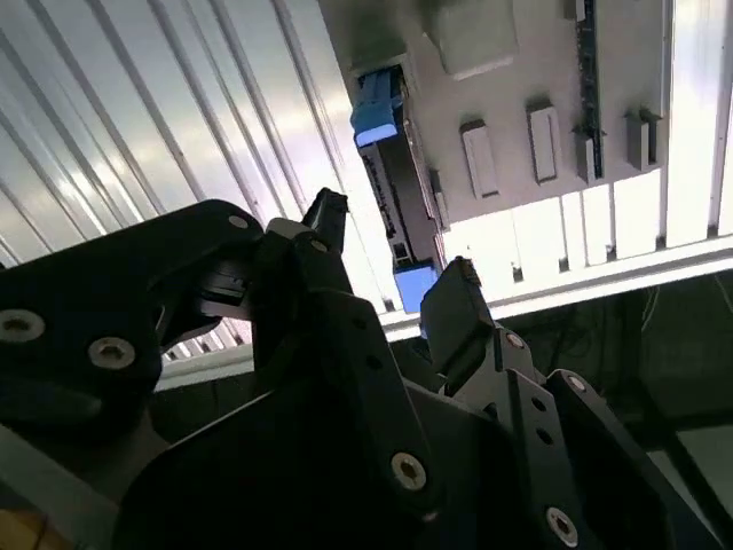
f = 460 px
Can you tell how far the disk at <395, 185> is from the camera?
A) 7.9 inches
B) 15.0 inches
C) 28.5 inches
A) 7.9 inches
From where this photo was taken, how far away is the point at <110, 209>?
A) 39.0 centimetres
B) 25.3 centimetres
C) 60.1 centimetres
A) 39.0 centimetres
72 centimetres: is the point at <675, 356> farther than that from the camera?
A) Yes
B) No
A) Yes
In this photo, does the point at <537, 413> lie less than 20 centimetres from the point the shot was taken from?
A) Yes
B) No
A) Yes
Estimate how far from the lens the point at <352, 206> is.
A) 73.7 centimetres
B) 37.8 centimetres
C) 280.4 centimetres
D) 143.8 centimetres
B) 37.8 centimetres
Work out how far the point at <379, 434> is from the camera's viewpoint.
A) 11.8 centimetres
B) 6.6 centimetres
B) 6.6 centimetres
